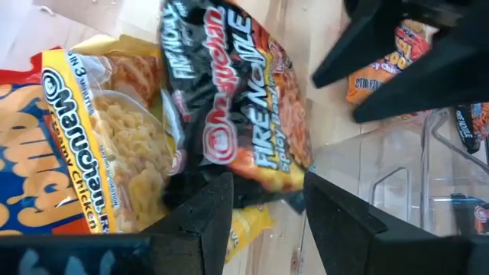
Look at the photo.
[request] Is 0.14 m more than the distance from the fingertips to the black Maruchan noodle packet located at (x=233, y=88)? True or false?
[reply] true
[request] To point the jaws dead-on at the yellow packet located at (x=101, y=79), how much should they move horizontally and vertically in the tool frame (meters)?
[reply] 0.076 to the left and 0.043 up
[request] Report the distance the yellow packet located at (x=101, y=79) lies ahead of the fingertips along the gripper's heading. Report lengths in meters. Leave out the unit.
[reply] 0.017
